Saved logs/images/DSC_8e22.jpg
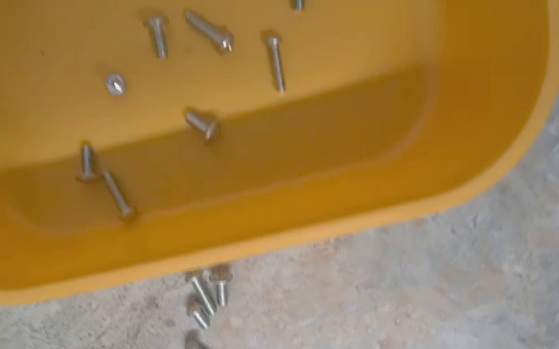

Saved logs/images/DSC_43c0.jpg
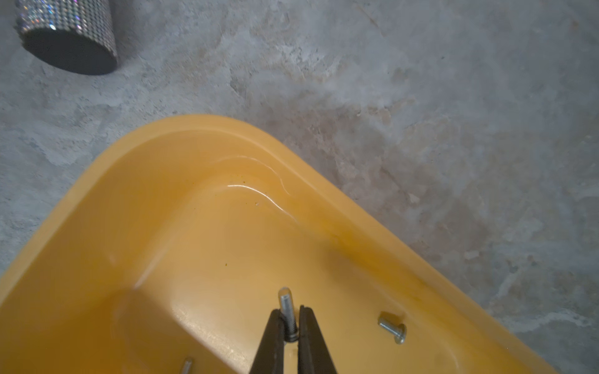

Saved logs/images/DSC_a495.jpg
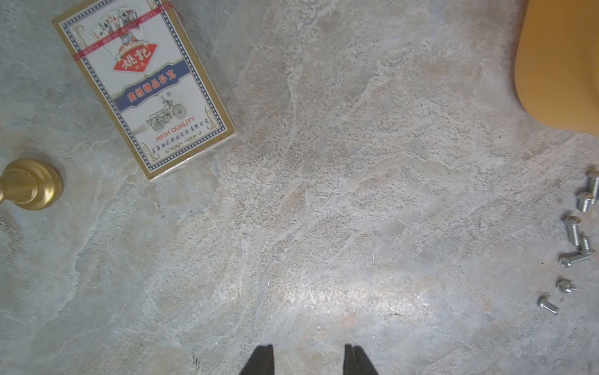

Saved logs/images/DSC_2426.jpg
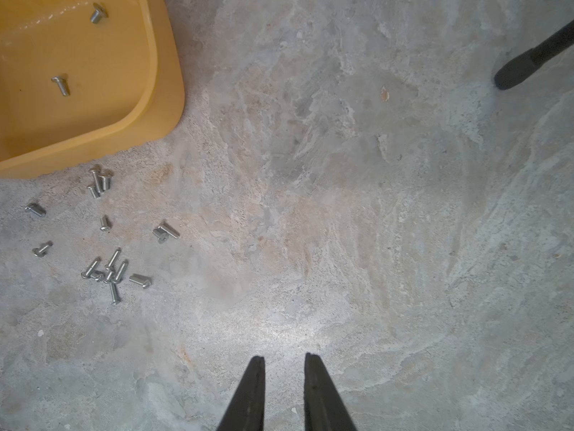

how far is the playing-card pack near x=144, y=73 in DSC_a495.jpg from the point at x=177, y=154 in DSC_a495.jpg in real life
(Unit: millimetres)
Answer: 42
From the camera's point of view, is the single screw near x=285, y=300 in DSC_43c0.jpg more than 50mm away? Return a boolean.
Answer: true
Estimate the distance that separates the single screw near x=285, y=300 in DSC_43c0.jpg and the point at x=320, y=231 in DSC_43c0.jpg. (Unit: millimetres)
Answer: 55
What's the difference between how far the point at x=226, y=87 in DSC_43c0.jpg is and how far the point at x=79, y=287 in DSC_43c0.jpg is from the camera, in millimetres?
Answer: 43
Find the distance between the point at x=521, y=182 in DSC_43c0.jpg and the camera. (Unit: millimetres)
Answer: 146
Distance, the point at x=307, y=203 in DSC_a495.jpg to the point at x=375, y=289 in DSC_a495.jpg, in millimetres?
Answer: 80
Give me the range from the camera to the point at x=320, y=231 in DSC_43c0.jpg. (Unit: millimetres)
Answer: 134
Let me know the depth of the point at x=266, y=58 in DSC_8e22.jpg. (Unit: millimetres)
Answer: 214
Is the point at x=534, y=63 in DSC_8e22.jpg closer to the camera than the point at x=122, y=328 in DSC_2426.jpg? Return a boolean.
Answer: true
